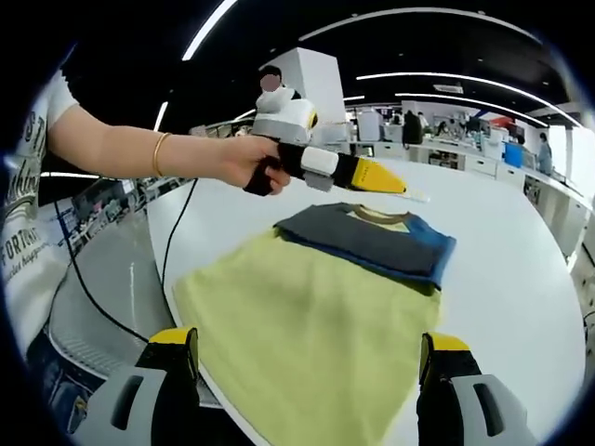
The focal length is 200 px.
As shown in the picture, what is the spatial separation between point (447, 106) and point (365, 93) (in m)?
2.475

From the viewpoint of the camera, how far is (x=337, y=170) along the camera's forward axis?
0.188 meters

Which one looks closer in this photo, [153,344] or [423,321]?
[153,344]

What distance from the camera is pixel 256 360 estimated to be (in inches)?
6.82

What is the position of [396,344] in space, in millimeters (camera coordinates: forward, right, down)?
(160, 89, 102)

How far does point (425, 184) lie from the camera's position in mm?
552

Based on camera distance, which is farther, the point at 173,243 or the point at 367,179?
the point at 173,243

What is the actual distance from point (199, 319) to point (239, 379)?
11.3 cm

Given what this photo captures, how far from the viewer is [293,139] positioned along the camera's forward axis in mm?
195

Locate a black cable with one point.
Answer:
(168, 243)

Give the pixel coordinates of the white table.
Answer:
(521, 279)

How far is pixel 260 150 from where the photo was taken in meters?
0.192

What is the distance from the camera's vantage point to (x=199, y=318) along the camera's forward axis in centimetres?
23.1

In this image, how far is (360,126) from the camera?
2.186 m

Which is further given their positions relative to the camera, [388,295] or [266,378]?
[388,295]

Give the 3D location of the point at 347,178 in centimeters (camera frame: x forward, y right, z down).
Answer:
(19.0, 4.2, -6.3)

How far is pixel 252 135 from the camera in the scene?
0.665 feet

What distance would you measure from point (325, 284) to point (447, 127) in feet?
19.319

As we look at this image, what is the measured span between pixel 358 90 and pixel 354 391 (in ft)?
20.825

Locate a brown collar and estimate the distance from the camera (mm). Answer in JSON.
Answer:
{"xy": [376, 215], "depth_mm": 399}
